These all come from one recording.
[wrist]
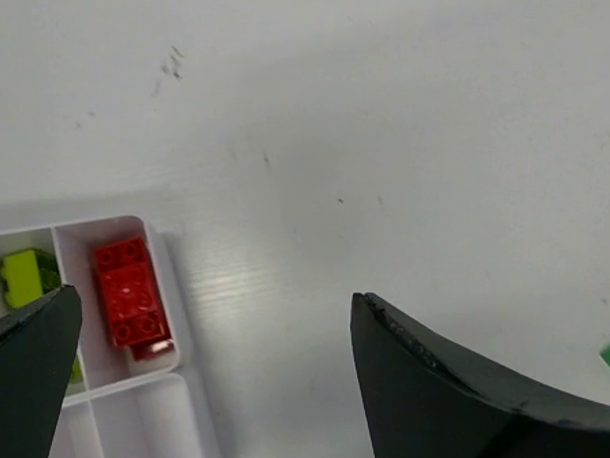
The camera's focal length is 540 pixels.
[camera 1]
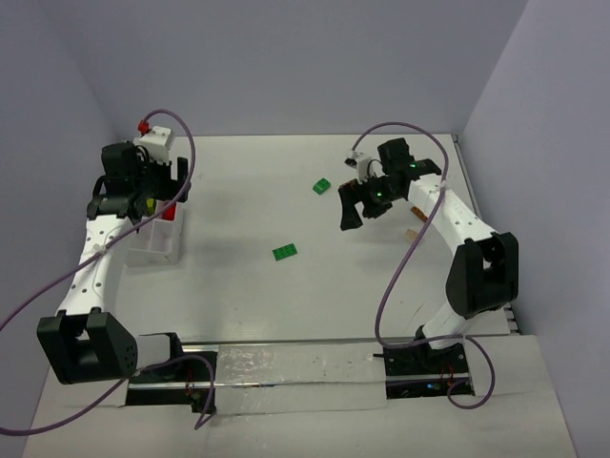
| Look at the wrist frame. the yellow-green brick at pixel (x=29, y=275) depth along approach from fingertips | 10.1 cm. |
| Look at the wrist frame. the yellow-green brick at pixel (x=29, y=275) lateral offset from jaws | Left: 11.7 cm. |
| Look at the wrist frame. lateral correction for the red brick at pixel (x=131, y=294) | Left. |
